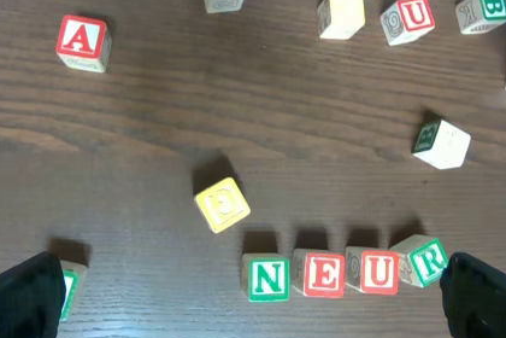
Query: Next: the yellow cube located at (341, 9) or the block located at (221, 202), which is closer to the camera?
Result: The block.
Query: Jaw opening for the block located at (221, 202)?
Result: About 3.0 cm.
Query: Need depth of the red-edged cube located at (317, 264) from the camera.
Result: About 28.5 cm.
